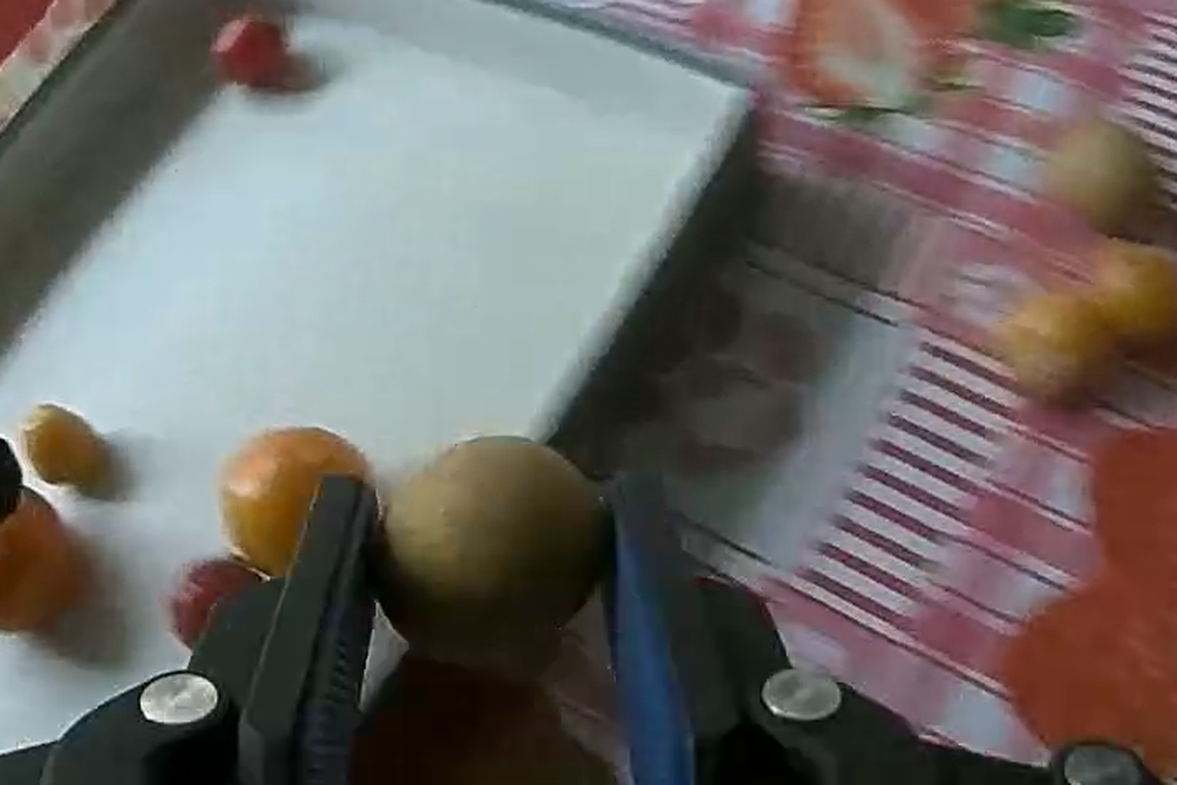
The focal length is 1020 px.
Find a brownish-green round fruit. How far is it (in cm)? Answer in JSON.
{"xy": [494, 527], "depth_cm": 10.5}
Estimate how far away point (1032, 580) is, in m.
0.176
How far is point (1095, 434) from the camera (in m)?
0.186
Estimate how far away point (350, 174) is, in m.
0.285
